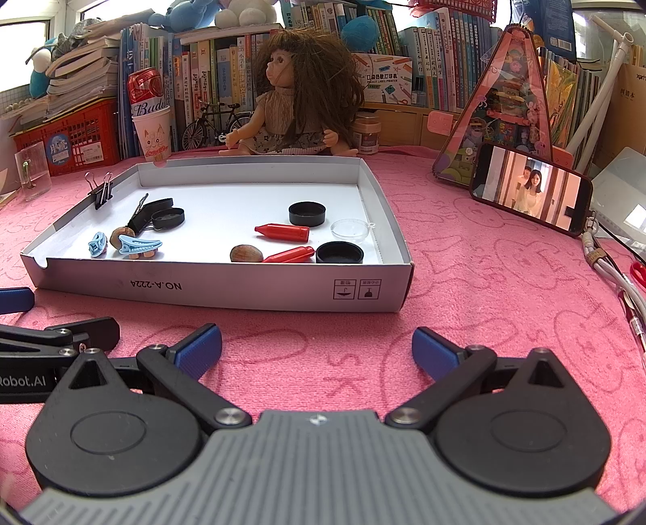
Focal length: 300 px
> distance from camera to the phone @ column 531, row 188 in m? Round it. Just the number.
0.30
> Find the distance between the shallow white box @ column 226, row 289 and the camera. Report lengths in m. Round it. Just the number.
0.16
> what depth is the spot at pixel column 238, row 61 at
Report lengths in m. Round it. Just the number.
0.48
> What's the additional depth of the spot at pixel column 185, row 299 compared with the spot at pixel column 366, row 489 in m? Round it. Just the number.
0.13
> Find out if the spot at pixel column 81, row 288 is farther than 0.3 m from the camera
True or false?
False.
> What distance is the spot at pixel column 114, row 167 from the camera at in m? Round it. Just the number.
0.49
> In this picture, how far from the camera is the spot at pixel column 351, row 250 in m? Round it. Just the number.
0.22
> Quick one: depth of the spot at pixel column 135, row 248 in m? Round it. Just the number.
0.21
